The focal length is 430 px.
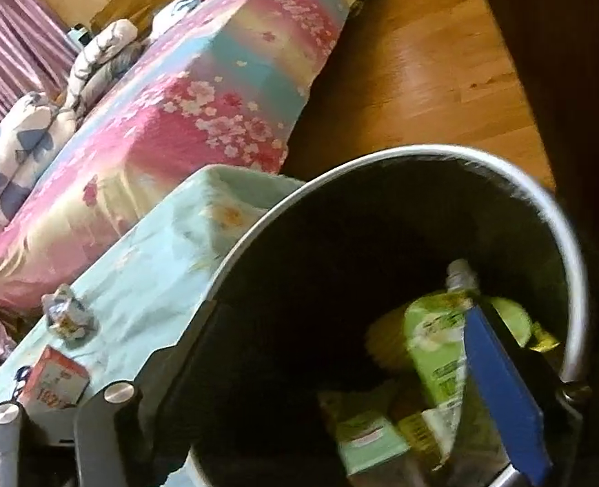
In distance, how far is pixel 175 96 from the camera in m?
0.825

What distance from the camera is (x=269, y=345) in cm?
23.9

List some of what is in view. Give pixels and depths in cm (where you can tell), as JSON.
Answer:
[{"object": "green milk carton", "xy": [369, 441]}, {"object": "green spouted pouch", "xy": [438, 338], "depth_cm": 21.0}, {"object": "crumpled wrapper", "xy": [69, 317], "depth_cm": 38.6}]

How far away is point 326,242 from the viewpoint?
239 mm

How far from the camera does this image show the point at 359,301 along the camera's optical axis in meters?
0.255

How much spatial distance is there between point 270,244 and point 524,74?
0.682 ft

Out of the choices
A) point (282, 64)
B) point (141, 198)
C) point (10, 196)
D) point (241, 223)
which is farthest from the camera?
point (10, 196)

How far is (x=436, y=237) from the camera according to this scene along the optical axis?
0.728ft

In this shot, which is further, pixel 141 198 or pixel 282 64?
pixel 282 64

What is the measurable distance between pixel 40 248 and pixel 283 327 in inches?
41.40

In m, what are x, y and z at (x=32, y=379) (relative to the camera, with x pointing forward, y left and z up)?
(0.320, 0.246, -0.129)

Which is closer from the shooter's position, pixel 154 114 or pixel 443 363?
pixel 443 363

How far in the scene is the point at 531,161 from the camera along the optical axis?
70.8 cm

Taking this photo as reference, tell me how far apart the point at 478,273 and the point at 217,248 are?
0.194 m

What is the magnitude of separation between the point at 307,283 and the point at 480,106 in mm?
813

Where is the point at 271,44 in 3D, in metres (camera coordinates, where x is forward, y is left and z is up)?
(1.081, 0.085, 0.544)

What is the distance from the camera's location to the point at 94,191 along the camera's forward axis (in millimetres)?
770

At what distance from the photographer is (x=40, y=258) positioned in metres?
1.047
